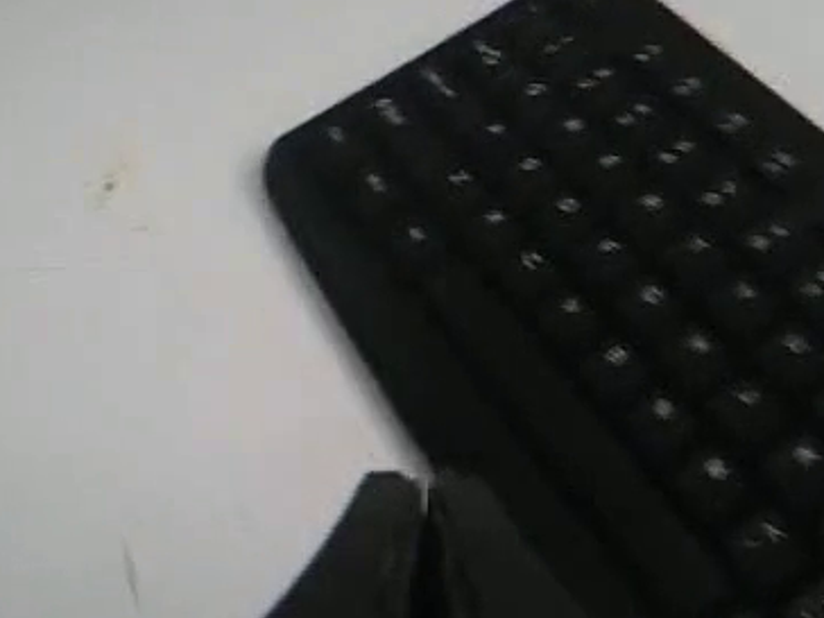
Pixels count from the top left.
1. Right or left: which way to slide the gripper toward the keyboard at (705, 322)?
right
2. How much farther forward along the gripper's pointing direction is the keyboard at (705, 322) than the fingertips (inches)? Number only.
6.7
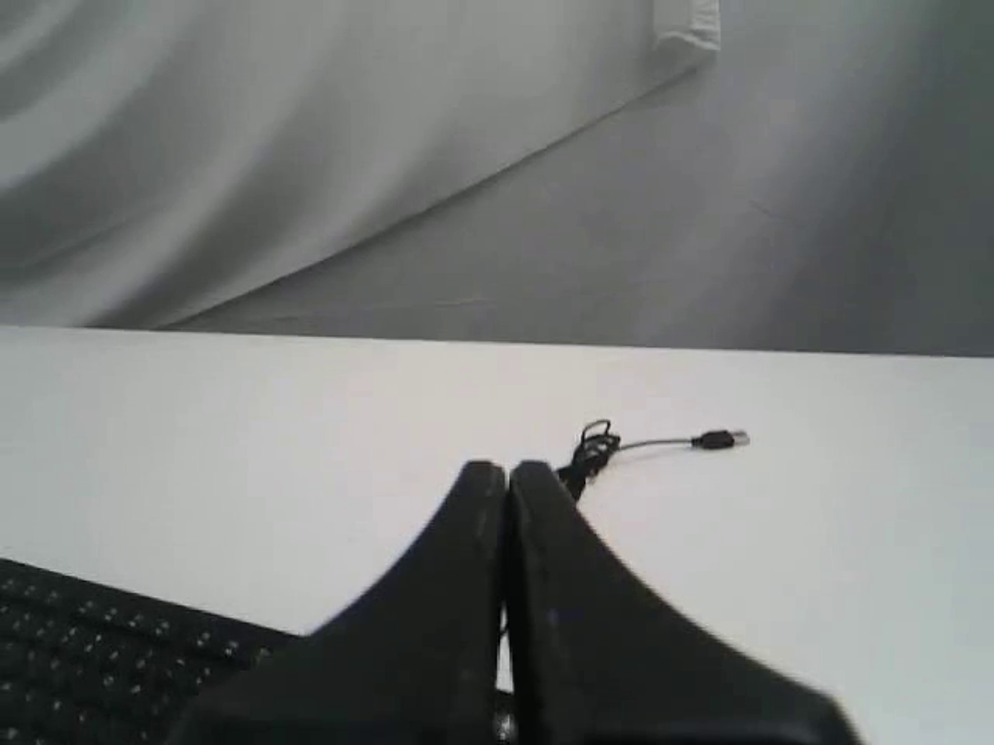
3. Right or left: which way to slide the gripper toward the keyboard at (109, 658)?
left
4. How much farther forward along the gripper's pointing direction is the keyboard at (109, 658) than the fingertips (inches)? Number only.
8.6
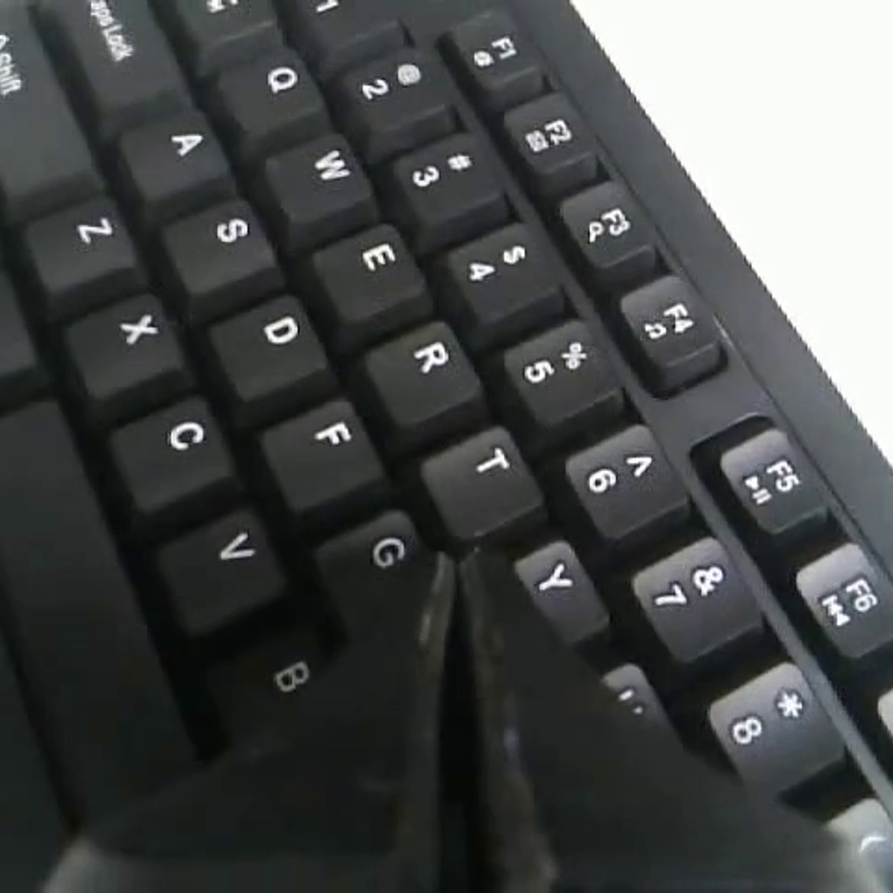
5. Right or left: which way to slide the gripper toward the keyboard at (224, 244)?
left
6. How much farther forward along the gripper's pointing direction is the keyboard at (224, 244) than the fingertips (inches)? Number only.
1.7
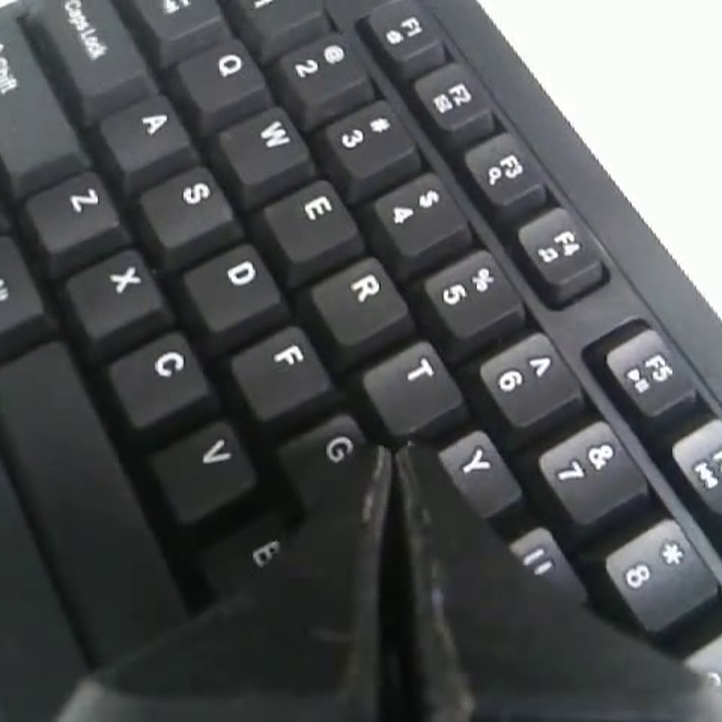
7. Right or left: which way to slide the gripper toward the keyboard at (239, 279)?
left
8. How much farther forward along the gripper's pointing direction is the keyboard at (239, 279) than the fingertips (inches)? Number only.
1.3
